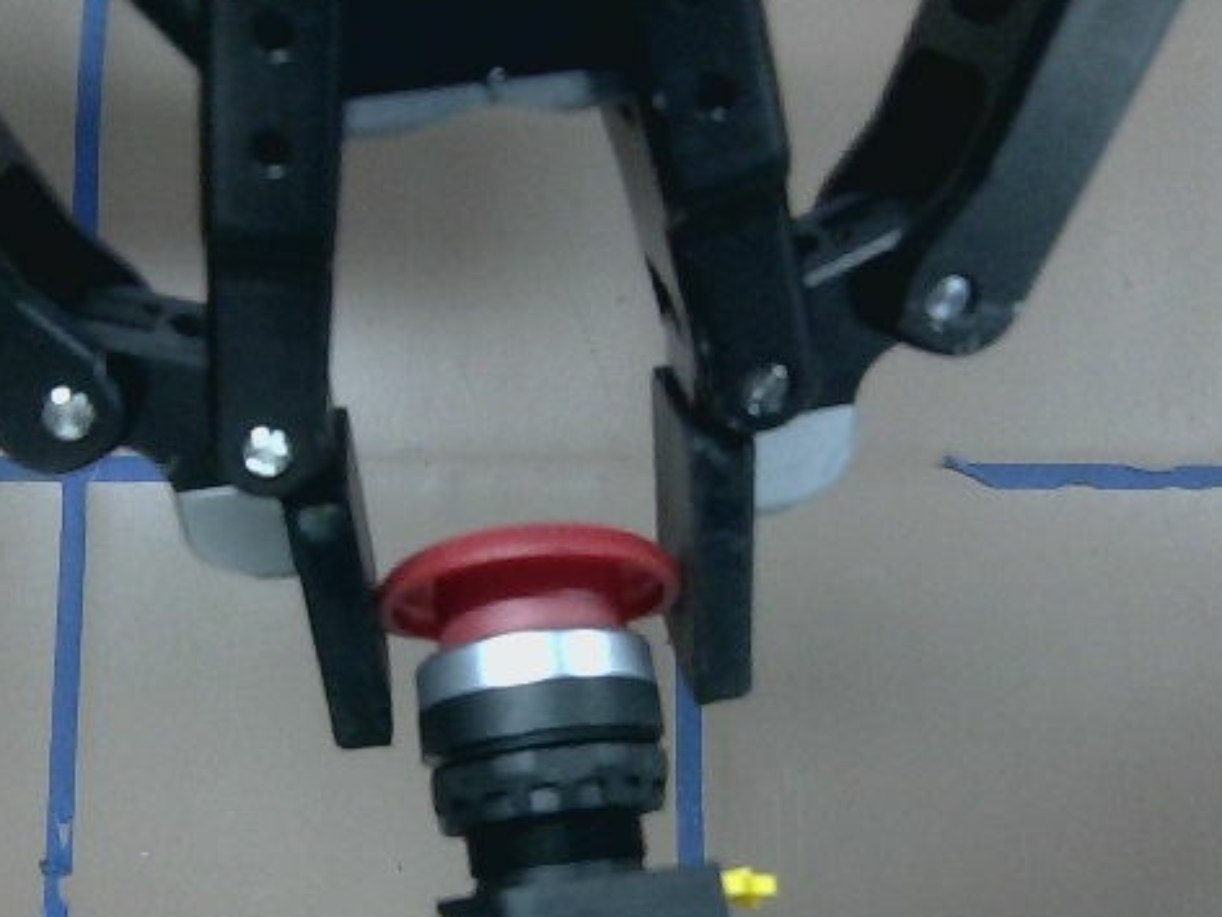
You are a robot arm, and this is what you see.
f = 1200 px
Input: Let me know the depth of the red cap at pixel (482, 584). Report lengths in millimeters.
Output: 154 millimeters
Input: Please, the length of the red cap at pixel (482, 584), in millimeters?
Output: 38 millimeters
